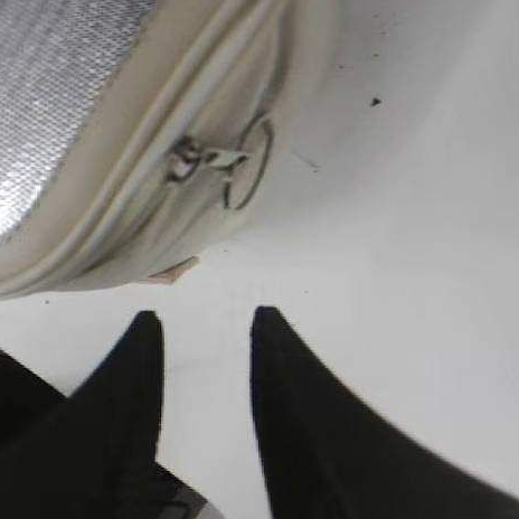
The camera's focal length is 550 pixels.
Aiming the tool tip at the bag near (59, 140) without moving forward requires 3.2 cm left and 4.3 cm up.
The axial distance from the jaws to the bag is 2.2 cm.
